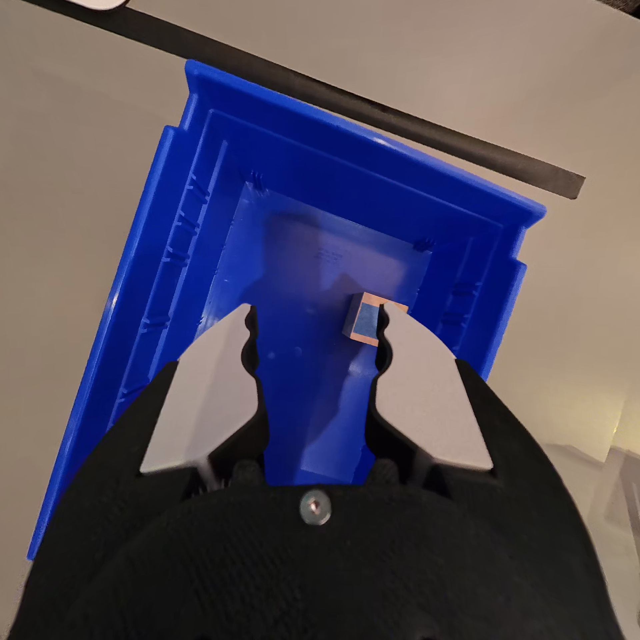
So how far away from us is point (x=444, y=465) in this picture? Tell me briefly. The scene depth at point (x=444, y=465) is 2.4 inches.
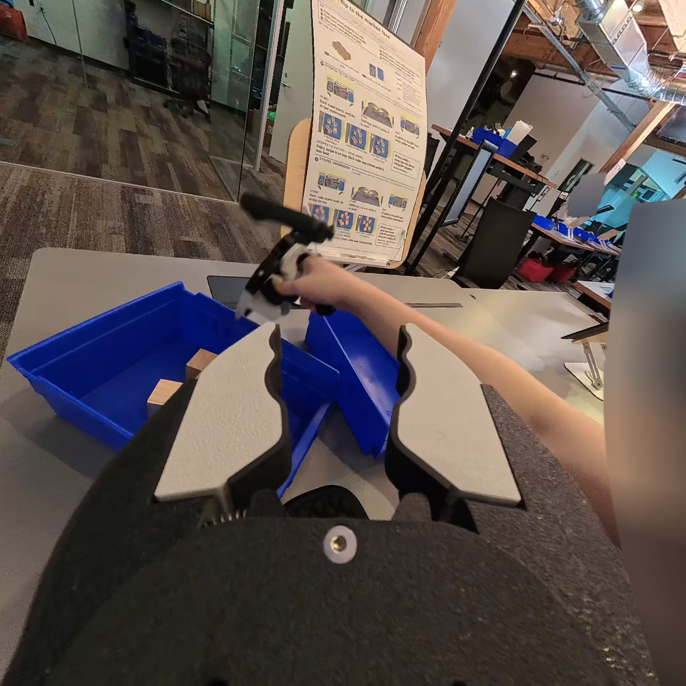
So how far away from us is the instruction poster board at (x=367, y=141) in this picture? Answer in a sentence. The scene depth at the instruction poster board at (x=367, y=141) is 22.0 inches.
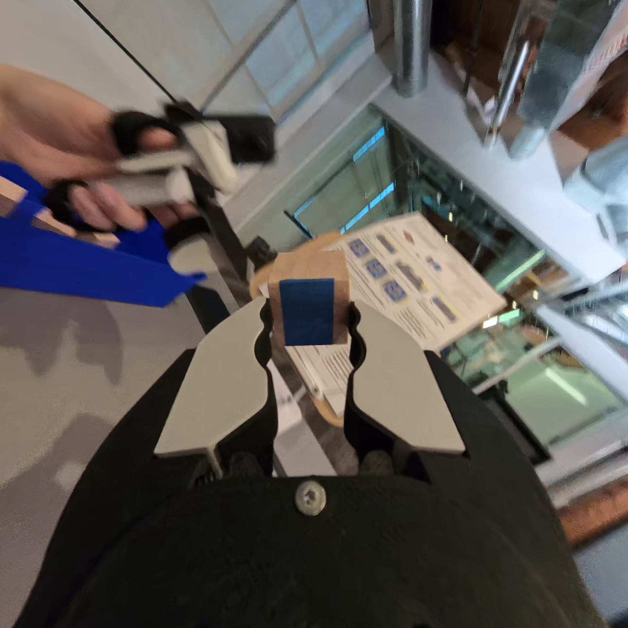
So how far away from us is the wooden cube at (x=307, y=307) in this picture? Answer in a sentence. The scene depth at the wooden cube at (x=307, y=307) is 5.1 inches.
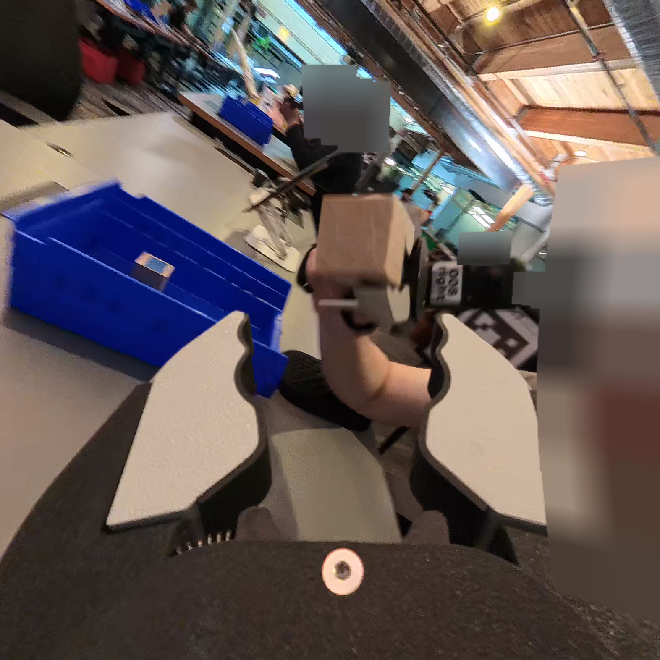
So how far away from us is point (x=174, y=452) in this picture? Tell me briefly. The scene depth at point (x=174, y=452) is 2.8 inches.
